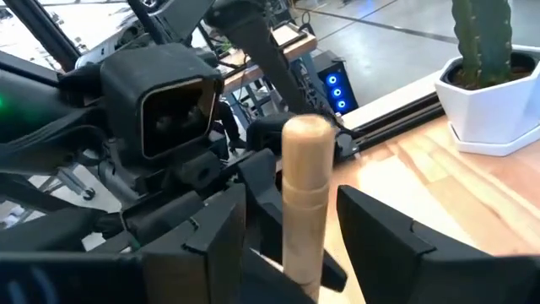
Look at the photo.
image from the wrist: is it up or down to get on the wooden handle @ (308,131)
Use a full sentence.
For the jaws to point directly at the wooden handle @ (308,131), the camera frame direction is up.

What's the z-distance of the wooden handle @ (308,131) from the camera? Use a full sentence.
Measured from the camera, the wooden handle @ (308,131) is 83 millimeters away.

